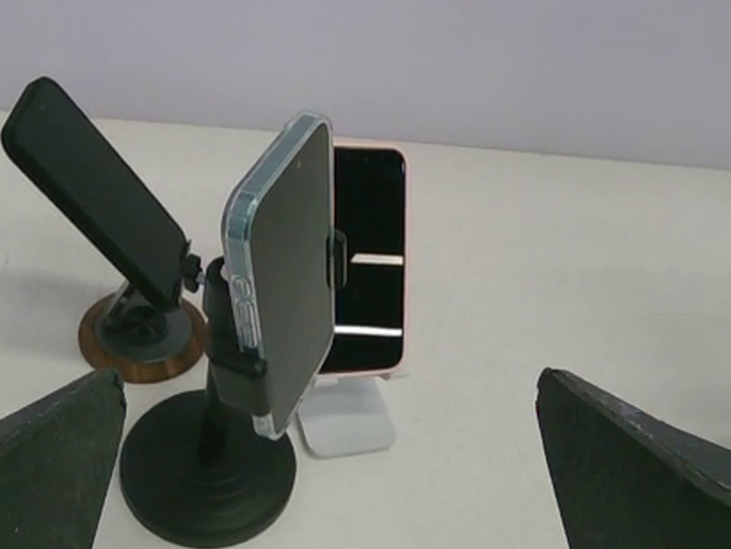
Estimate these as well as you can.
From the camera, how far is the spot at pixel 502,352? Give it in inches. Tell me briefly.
Maybe 23.2 inches.
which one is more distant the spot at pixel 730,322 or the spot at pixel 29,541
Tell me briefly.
I think the spot at pixel 730,322.
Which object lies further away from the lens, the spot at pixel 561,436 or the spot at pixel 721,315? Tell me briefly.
My answer is the spot at pixel 721,315.
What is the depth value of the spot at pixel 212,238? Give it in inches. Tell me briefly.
Close to 24.5 inches.
